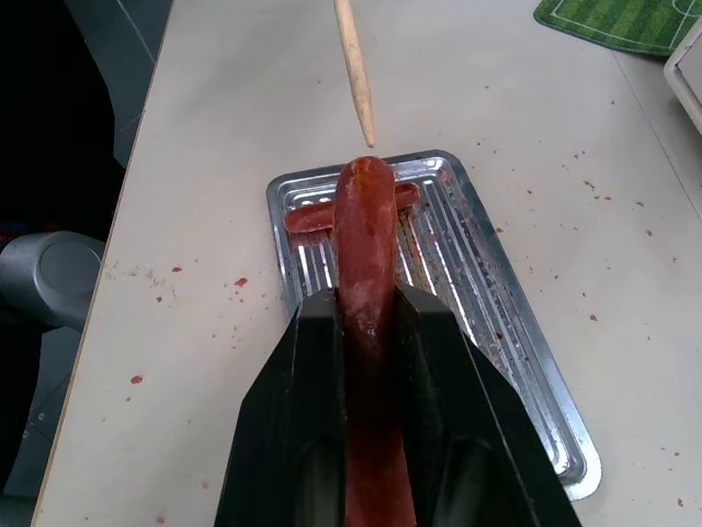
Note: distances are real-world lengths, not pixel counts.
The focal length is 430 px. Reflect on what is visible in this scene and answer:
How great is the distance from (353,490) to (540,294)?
21.1 cm

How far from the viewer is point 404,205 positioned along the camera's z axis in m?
0.277

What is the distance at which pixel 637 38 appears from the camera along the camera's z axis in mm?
378

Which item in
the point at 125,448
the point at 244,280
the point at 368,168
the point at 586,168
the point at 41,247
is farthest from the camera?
the point at 41,247

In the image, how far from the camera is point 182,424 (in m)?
0.225

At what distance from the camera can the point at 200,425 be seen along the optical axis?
225mm

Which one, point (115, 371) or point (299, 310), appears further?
point (115, 371)

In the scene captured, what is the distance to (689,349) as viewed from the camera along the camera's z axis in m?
0.240

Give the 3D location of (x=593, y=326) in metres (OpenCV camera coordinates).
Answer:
(0.144, 0.037, 0.247)

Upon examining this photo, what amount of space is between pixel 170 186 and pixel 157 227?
0.112 feet

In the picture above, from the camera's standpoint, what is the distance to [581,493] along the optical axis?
0.649 ft

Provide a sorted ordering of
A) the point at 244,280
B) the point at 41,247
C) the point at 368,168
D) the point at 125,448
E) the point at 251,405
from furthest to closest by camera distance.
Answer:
the point at 41,247 > the point at 244,280 > the point at 125,448 > the point at 368,168 > the point at 251,405

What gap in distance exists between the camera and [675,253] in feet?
0.889

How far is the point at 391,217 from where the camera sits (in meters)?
0.095

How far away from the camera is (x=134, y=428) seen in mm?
224

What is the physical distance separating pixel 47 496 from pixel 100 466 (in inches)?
1.00

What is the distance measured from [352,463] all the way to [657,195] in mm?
312

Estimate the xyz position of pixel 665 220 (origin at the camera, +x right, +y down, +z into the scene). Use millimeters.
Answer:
(213, -27, 284)

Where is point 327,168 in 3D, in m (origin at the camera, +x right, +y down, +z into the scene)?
(-0.011, -0.062, 0.292)

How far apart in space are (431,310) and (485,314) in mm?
181

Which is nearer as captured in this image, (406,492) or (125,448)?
(406,492)

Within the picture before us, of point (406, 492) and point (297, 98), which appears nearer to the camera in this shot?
point (406, 492)

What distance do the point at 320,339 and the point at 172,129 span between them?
30.4cm
